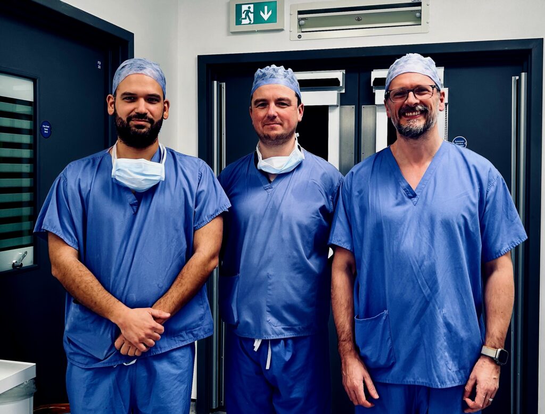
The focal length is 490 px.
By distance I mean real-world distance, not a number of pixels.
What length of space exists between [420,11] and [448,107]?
44 cm

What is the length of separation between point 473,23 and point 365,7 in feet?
1.53

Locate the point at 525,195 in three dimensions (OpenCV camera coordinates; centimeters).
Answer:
(109, -5, 211)

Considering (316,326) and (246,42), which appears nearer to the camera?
(316,326)

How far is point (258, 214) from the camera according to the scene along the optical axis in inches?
58.4

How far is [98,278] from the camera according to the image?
1.31m

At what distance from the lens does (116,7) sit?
1.93 metres

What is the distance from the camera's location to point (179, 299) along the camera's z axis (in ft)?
4.25

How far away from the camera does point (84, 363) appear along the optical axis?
1277mm

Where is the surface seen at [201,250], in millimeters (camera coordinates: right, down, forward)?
(-197, 120, 1349)

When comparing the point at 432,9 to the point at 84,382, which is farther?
the point at 432,9

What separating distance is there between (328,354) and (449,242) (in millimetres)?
569

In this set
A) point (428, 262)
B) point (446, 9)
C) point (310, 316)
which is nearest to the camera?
point (428, 262)

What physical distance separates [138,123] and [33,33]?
2.16 ft

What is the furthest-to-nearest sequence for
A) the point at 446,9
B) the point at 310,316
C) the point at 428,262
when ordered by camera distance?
the point at 446,9 > the point at 310,316 > the point at 428,262

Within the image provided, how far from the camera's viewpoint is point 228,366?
1526 mm

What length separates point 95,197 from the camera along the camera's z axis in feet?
4.32

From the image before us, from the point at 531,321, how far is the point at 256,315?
1318mm

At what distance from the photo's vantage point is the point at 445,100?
85.8 inches

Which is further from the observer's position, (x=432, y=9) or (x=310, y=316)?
(x=432, y=9)

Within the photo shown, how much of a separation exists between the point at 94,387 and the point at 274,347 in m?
0.50

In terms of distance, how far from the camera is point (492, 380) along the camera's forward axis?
1183 mm

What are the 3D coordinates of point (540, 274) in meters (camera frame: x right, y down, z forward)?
(1.14, 0.29, 2.08)
